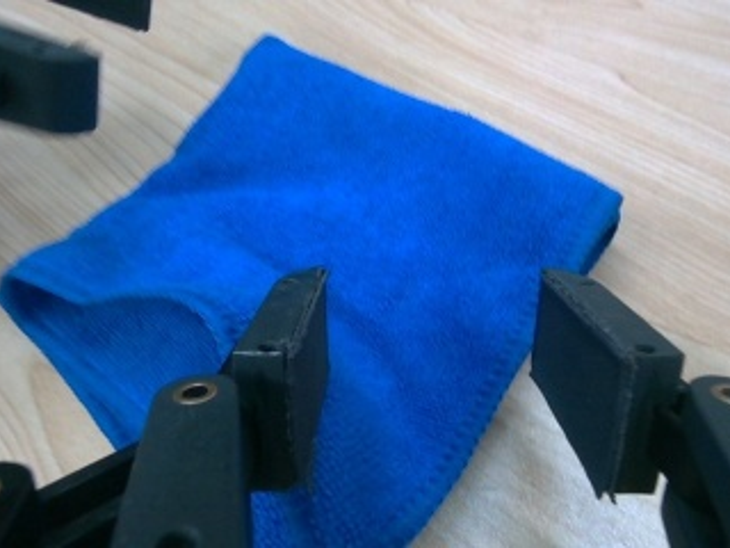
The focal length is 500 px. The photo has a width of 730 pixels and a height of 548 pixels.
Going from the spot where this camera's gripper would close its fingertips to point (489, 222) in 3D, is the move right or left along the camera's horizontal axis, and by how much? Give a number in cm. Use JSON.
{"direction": "right", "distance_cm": 2.2}

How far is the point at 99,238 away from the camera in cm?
17.8

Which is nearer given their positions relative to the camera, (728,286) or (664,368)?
(664,368)

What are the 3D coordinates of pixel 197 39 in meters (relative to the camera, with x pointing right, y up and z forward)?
(-0.090, 0.126, 0.270)

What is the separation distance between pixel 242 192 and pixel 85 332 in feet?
0.219

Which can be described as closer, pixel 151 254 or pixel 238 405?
pixel 238 405

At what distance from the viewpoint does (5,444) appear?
0.157 meters

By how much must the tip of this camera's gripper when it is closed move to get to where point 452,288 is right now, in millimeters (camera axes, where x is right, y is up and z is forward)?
(9, 2, 19)

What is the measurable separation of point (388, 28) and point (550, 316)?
0.664ft

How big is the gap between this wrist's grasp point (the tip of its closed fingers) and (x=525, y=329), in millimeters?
24

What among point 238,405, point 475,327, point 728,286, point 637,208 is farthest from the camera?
point 637,208

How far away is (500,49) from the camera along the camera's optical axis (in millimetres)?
221

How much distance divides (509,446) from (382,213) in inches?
3.09

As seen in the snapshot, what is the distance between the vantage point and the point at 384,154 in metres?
0.166

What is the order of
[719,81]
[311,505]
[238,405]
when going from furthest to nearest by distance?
[719,81] → [311,505] → [238,405]

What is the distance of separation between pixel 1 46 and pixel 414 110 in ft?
0.365

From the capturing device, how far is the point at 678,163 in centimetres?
17.0

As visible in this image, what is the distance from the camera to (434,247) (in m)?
0.148

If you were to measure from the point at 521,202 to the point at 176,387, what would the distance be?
10.8 centimetres

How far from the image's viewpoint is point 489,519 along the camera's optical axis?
0.121 meters

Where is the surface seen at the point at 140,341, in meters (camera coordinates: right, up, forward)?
(-0.064, -0.019, 0.144)

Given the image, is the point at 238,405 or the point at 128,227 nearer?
the point at 238,405

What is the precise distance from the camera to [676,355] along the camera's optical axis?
0.066 metres

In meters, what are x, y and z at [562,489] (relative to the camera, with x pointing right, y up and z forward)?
(0.050, -0.054, 0.122)

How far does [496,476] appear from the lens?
0.126 m

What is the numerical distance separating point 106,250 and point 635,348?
166 millimetres

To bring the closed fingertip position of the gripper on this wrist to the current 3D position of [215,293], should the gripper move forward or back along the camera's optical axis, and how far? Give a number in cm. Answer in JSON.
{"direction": "forward", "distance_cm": 3.1}
